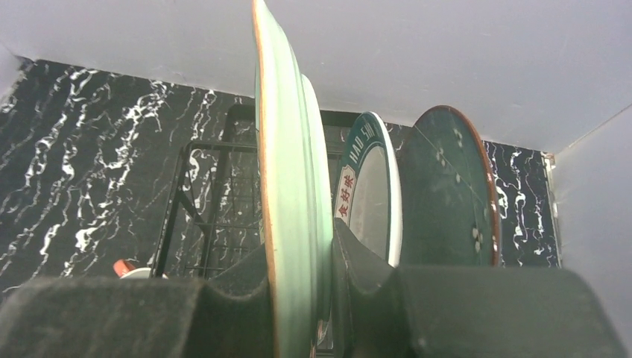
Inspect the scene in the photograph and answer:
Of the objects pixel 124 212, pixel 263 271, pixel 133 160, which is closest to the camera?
pixel 263 271

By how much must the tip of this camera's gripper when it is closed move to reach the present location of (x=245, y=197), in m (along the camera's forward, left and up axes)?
(0.443, 0.122, -0.010)

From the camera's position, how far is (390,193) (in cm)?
18.7

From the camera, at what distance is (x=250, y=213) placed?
0.582 m

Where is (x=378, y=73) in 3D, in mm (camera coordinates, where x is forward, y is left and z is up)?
(589, -114, 198)

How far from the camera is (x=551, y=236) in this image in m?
0.620

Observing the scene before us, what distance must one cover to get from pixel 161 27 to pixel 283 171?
0.610 m

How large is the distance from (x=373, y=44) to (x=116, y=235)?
0.538 m

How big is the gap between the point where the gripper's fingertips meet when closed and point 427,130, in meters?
0.192

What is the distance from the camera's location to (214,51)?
1.962ft

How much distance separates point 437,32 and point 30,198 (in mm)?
733

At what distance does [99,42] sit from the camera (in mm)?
616

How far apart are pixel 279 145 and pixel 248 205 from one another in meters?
0.518

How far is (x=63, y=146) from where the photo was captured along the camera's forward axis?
60.1 cm

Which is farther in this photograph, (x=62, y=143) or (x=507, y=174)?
(x=507, y=174)

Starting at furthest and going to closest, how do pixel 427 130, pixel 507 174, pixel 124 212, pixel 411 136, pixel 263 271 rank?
1. pixel 507 174
2. pixel 124 212
3. pixel 411 136
4. pixel 427 130
5. pixel 263 271

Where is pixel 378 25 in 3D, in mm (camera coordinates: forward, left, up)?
(502, -97, 244)

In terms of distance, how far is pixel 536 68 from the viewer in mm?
523

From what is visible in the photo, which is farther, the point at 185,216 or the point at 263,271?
the point at 185,216

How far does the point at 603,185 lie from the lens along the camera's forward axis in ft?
1.887

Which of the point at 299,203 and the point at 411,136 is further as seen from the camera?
the point at 411,136

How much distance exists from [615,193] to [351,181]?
1.700ft

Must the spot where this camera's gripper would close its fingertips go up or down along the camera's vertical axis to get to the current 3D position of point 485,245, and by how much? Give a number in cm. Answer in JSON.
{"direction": "down", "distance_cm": 2.3}

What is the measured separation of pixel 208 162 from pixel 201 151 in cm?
3.0

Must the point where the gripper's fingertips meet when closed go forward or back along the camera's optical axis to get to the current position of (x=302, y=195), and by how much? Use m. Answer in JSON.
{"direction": "back", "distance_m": 0.058}

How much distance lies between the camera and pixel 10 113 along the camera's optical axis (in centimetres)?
61.8

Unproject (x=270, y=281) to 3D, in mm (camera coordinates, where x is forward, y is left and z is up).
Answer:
(79, 11, -24)
